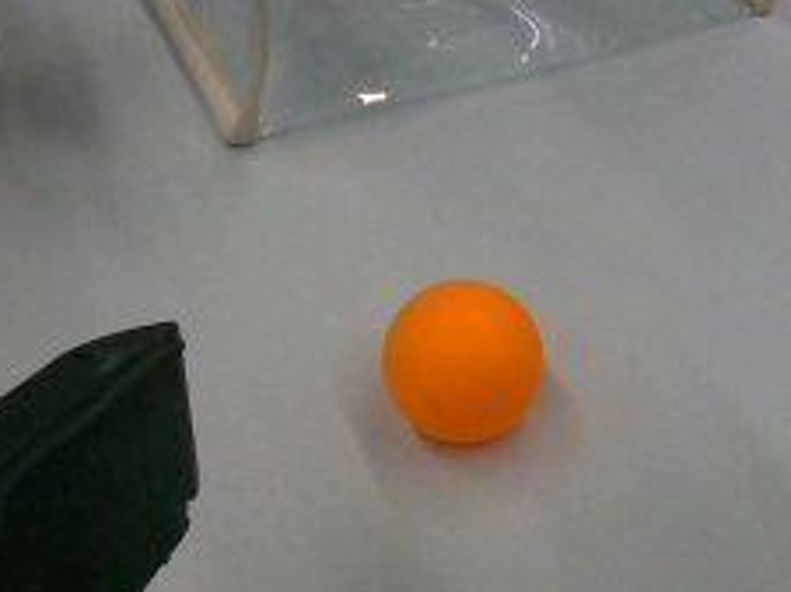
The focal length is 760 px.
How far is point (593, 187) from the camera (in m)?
0.261
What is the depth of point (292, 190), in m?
0.248
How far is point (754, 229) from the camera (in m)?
0.254
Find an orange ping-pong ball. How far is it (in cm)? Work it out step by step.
Pixel: (463, 345)
Endpoints: (462, 281), (462, 443)
Size in pixels = 443 - 281 = 162 px
True size: about 3.8 cm
Distance = focal length * true size / size in pixels = 760 * 3.8 / 162 = 17.8 cm
